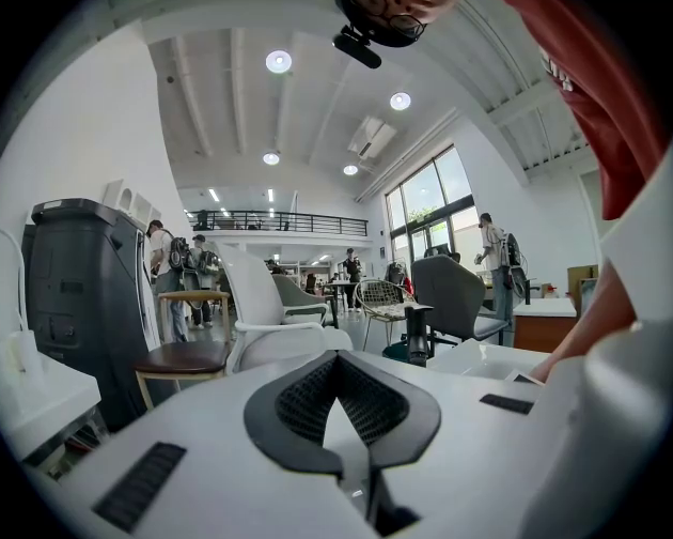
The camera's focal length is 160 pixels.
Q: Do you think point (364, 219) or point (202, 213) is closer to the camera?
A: Point (202, 213).
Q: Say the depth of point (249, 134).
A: 4.35 meters.
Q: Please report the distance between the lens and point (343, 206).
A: 6.77 meters.
